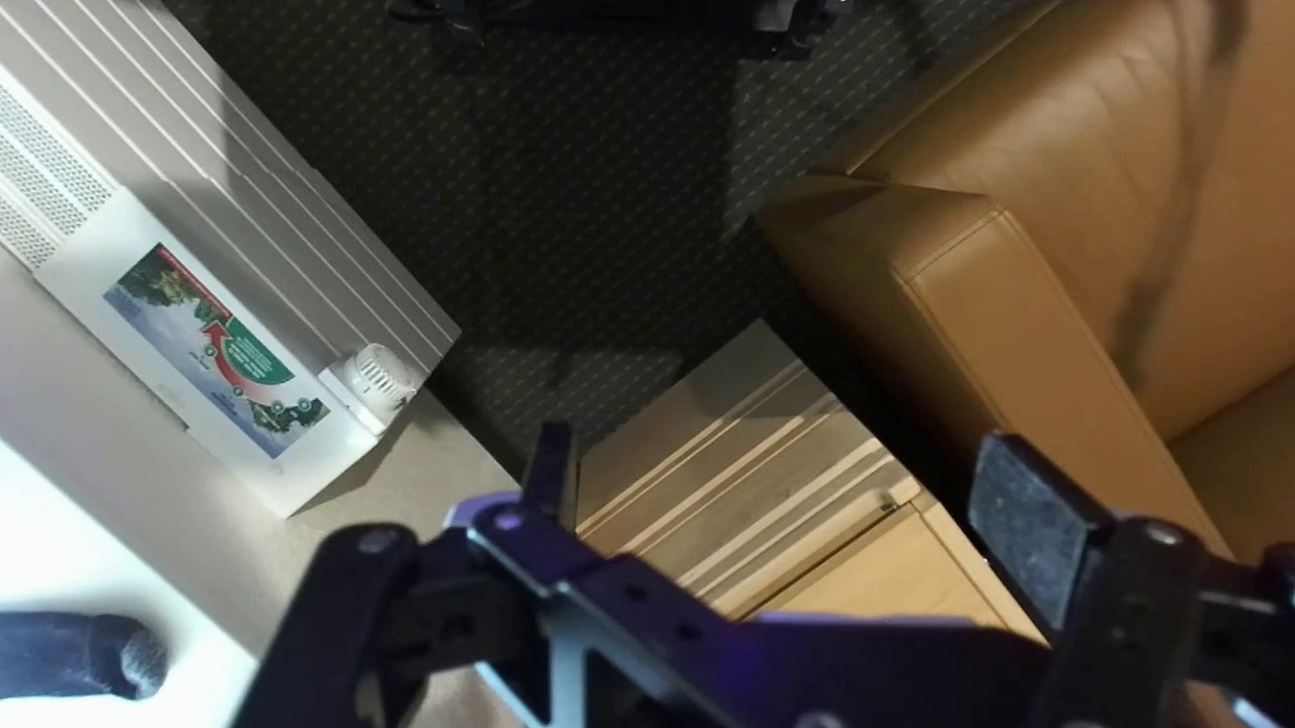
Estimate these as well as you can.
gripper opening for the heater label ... 3.0 inches
